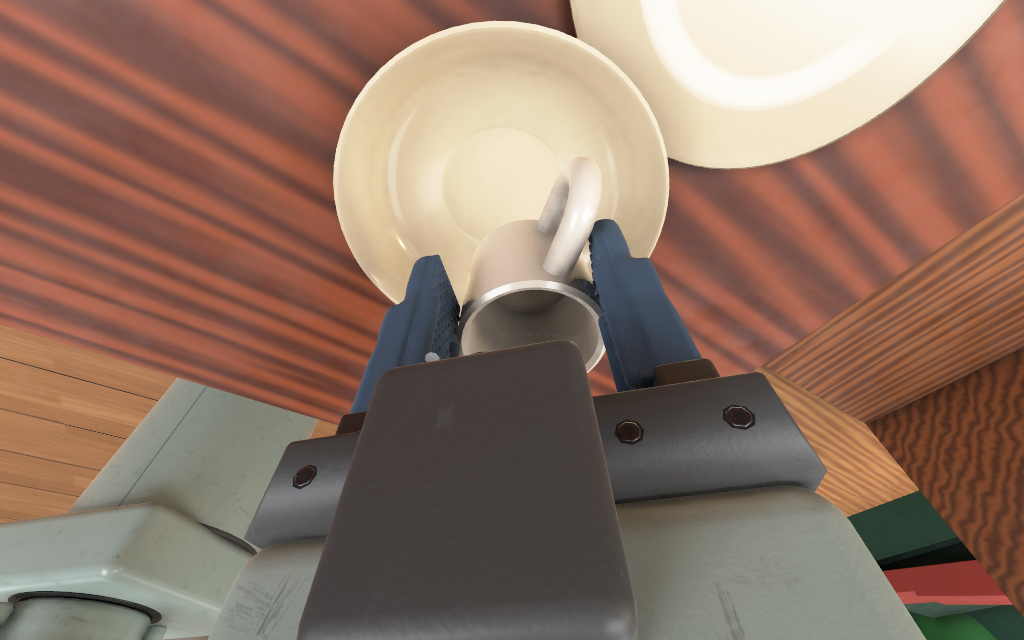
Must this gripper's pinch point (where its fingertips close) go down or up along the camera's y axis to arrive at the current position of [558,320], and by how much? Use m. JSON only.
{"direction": "down", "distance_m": 0.021}

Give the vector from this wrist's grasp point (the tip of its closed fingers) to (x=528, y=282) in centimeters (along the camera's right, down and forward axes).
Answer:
(0.3, 0.8, -2.1)

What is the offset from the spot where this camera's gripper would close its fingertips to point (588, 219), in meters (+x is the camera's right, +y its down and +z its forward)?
(0.022, -0.012, -0.029)

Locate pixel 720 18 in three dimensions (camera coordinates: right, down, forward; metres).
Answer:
(0.104, -0.151, 0.196)

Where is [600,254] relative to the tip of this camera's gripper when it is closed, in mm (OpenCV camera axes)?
(26, 0, -30)

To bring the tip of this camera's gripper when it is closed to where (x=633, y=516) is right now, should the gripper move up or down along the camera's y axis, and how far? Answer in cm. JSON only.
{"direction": "down", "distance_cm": 4.9}

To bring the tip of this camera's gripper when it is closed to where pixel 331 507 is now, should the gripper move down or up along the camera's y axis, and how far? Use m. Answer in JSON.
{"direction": "down", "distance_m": 0.053}

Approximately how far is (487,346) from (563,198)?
0.072 metres

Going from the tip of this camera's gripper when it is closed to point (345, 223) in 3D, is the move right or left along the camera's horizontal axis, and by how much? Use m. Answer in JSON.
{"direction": "left", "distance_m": 0.094}

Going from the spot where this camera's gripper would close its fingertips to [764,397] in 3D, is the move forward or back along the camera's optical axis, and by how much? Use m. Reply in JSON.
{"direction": "back", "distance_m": 0.091}

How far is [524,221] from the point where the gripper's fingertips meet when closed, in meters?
0.029

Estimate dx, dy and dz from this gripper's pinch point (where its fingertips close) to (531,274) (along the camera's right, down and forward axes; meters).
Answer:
(0.004, 0.005, -0.018)

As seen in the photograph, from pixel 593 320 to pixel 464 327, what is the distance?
0.053 metres

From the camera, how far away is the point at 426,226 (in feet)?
0.850

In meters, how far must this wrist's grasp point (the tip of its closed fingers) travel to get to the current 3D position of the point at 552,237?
0.022

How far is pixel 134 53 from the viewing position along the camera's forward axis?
20.6 cm

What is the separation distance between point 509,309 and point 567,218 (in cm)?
8.5

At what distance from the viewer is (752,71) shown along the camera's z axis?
0.693ft

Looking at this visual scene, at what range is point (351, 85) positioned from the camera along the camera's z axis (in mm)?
217

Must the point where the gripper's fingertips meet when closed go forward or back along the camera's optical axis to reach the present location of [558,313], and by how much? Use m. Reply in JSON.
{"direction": "forward", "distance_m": 0.042}
